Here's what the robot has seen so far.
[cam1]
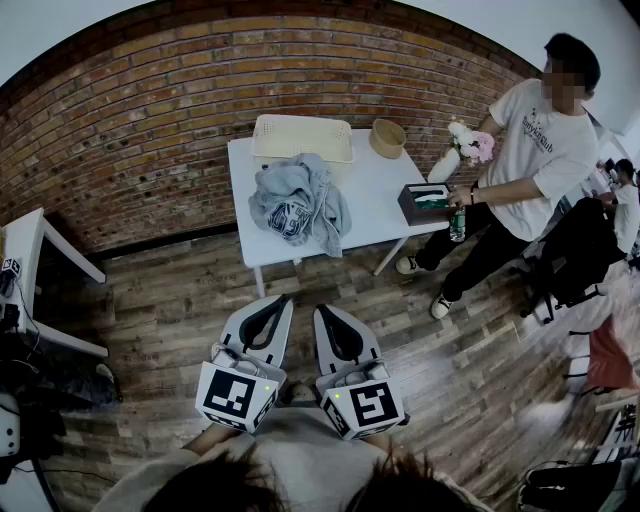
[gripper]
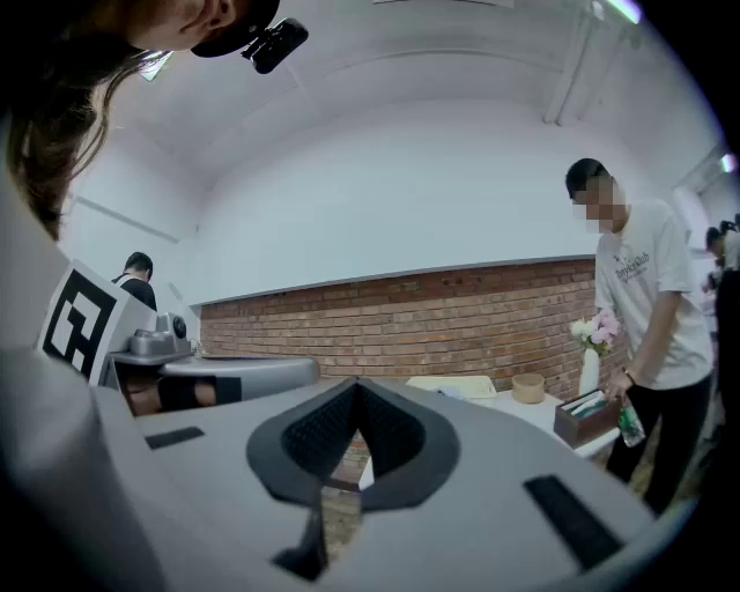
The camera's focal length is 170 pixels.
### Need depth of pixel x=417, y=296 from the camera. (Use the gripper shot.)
93.1 centimeters.

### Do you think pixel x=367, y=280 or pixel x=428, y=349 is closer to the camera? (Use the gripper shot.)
Pixel x=428, y=349.

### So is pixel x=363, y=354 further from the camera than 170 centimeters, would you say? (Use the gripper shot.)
No.

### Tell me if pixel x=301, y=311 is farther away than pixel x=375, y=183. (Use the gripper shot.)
Yes.

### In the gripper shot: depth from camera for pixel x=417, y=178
89.2 centimeters.

